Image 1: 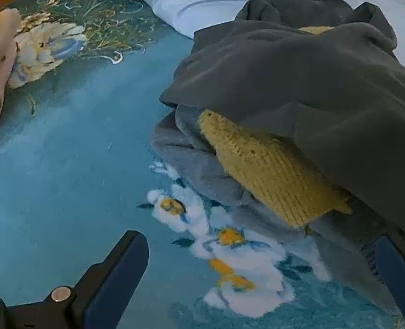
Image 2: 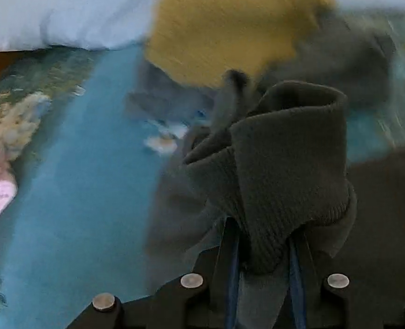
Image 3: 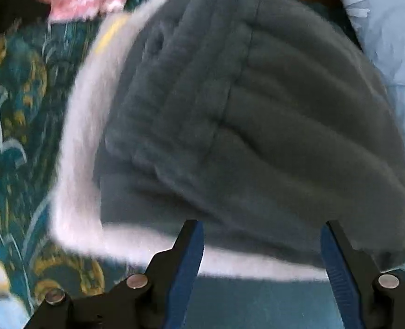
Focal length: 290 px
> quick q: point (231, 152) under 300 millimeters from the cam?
Yep
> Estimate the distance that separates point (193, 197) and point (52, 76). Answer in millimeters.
Around 209 millimeters
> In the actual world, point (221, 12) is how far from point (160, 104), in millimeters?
Around 71 millimeters
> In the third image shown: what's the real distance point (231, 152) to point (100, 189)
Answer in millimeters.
Around 77 millimeters
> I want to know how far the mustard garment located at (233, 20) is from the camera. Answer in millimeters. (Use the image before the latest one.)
Around 314 millimeters
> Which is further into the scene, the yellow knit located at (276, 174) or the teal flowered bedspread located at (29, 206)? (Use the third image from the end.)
The teal flowered bedspread
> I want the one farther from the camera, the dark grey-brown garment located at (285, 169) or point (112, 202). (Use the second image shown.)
Point (112, 202)
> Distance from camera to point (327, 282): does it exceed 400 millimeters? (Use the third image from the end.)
Nope
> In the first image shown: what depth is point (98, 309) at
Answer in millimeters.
Around 74 millimeters
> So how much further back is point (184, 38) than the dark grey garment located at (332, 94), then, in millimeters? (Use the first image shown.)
Around 297 millimeters
